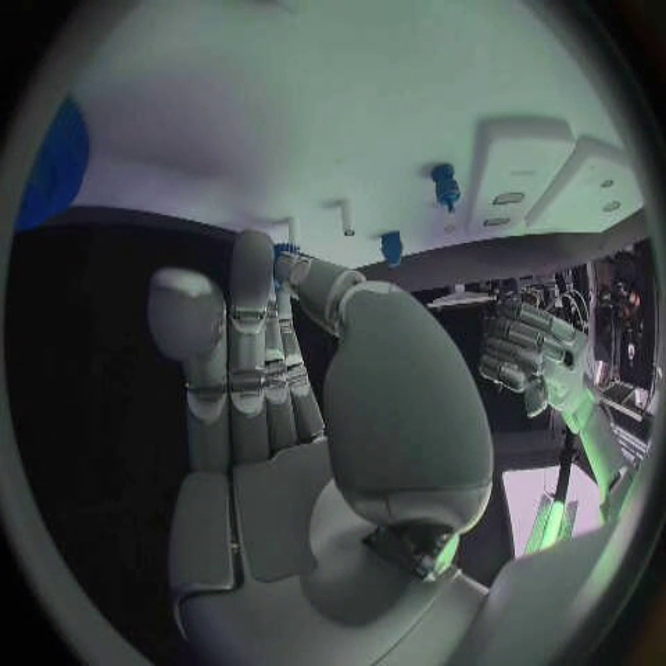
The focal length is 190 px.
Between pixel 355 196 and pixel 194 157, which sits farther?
pixel 355 196

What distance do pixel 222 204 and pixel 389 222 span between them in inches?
4.92

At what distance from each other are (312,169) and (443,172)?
2.74 inches

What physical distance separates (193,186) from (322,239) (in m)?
0.115

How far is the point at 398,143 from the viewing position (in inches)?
2.54

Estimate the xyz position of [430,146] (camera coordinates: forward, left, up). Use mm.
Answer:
(63, -48, 69)

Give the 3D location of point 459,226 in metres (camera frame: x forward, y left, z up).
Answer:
(0.137, -0.122, 0.078)

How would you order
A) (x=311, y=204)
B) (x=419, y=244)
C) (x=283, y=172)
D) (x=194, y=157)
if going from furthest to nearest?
(x=419, y=244)
(x=311, y=204)
(x=283, y=172)
(x=194, y=157)

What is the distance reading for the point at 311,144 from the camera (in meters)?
0.065

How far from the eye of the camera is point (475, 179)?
0.242ft

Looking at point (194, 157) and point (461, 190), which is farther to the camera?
point (461, 190)

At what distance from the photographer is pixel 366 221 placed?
13.8 cm

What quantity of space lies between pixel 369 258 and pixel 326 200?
0.132 m

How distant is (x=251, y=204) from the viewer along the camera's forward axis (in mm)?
100

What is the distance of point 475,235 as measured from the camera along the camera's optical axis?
0.486ft

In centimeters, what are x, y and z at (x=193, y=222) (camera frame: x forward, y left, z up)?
(10.1, 9.3, 6.1)

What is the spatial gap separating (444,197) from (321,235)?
0.343 ft

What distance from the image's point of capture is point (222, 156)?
0.060 metres

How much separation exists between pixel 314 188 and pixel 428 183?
0.226 feet

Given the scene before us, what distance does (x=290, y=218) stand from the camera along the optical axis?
0.404ft

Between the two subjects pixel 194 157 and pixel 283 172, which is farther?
pixel 283 172

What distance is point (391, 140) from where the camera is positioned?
0.063 m

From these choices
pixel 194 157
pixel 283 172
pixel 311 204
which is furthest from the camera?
pixel 311 204
